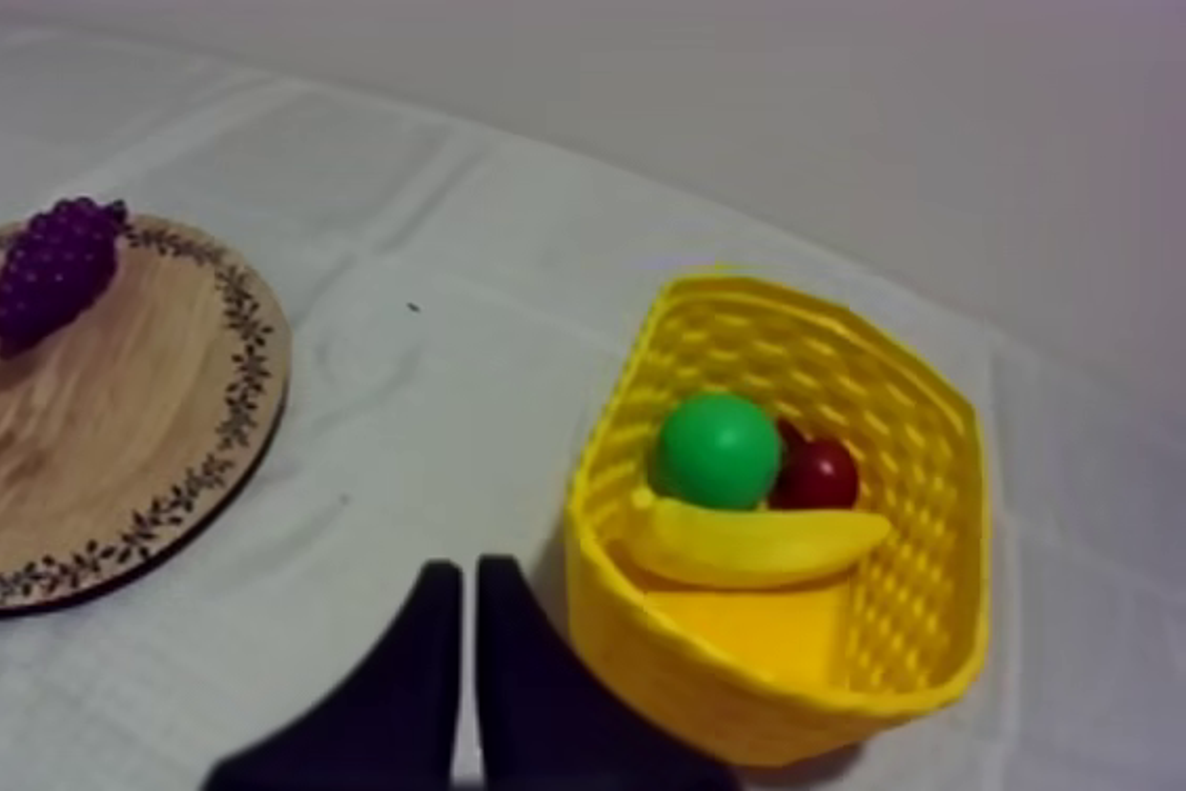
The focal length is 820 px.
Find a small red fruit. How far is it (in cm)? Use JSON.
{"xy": [816, 474], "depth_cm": 41.2}
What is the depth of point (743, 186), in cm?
64.4
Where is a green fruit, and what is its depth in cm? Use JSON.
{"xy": [711, 451], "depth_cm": 39.6}
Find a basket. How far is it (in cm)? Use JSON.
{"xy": [762, 295], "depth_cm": 40.5}
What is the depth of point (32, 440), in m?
0.386
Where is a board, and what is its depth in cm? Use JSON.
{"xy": [7, 453], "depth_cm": 37.7}
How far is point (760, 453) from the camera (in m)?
0.397
